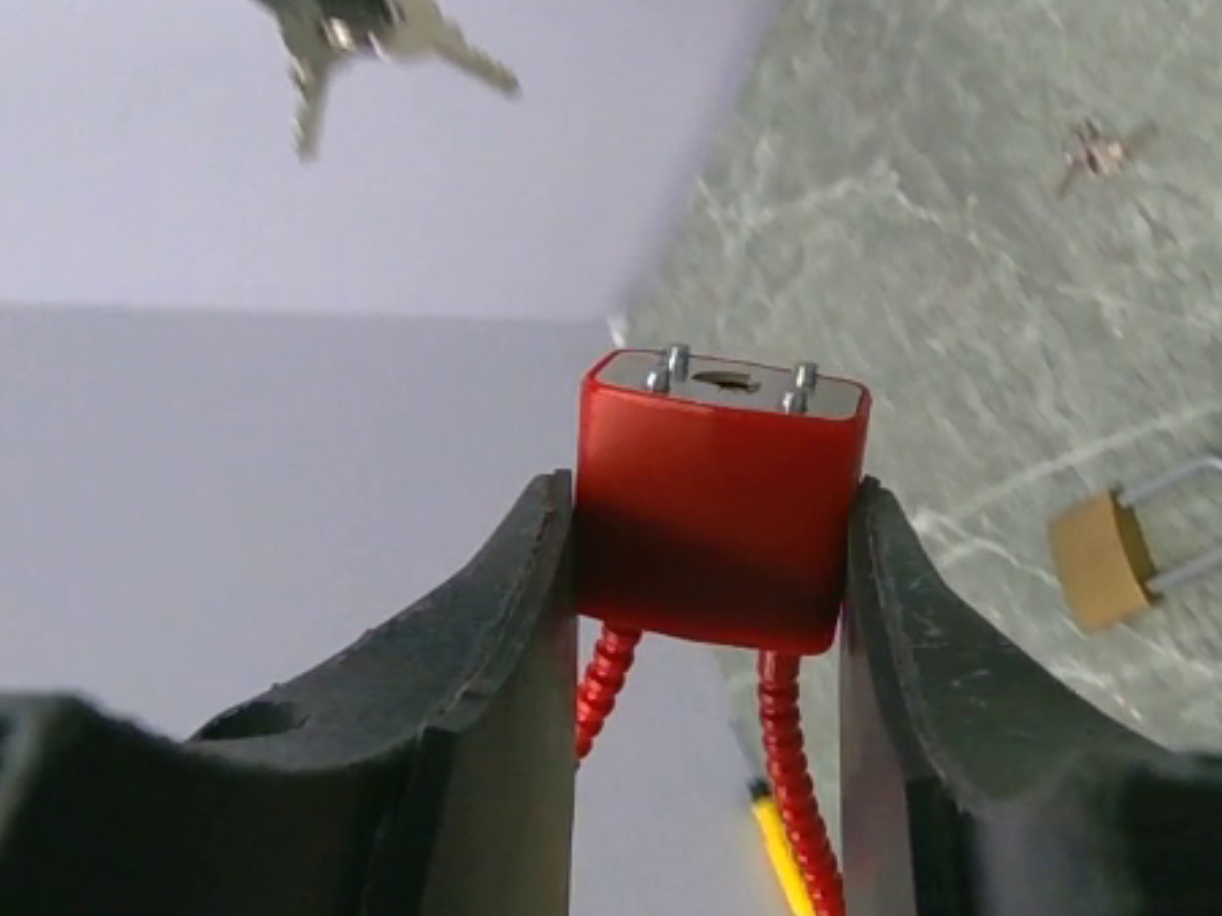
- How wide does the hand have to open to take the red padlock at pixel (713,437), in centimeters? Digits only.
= 3.2
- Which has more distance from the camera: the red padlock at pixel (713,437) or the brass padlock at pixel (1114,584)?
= brass padlock
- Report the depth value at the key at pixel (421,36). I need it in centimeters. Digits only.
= 23.5
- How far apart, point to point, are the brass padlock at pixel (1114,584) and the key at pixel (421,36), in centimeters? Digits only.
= 41.7
